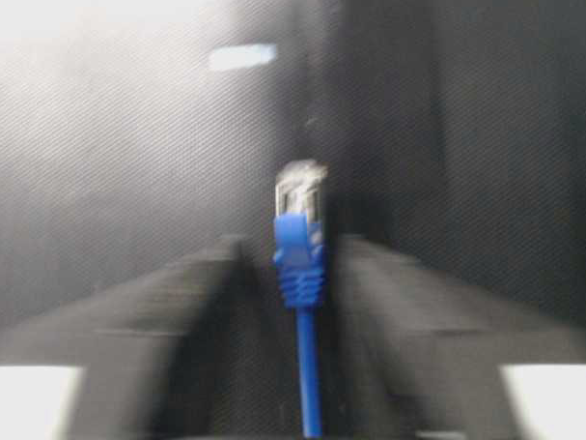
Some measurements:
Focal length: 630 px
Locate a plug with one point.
x=300, y=219

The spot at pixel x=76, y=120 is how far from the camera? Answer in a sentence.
The camera is 0.186 metres from the spot at pixel x=76, y=120.

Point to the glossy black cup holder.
I can't tell, because I don't see any glossy black cup holder.

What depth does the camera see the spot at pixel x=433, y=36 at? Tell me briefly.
Looks like 0.182 metres.

